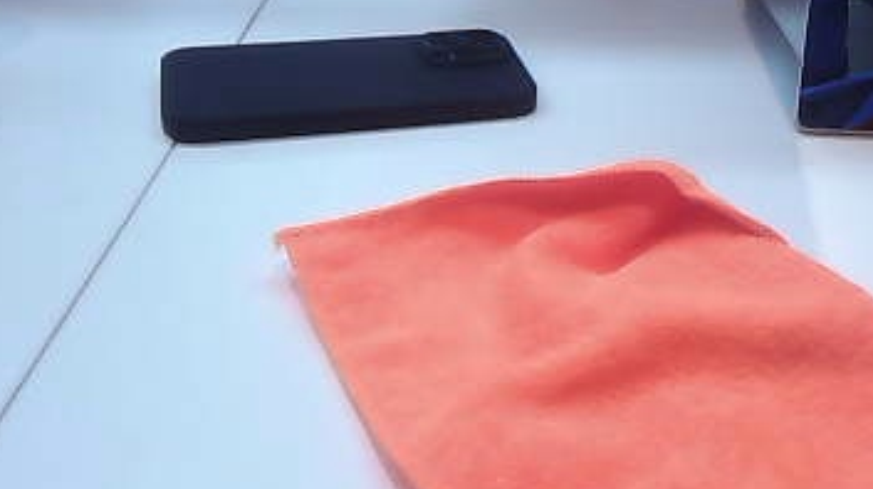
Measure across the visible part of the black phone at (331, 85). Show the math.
Actual size ≈ 16.1 cm
Opposite edges: (163, 97), (528, 73)
Apparent size = √((528 − 163)² + (97 − 73)²) = 366 px
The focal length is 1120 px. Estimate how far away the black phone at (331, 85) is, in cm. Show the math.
Distance = focal length × actual size ÷ apparent size = 1120 × 16.1 ÷ 366 = 49.3 cm
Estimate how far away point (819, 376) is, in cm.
32.5
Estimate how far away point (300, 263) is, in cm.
37.9
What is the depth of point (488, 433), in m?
0.303
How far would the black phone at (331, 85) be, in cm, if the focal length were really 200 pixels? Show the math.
Distance = focal length × actual size ÷ apparent size = 200 × 16.1 ÷ 366 = 8.8 cm
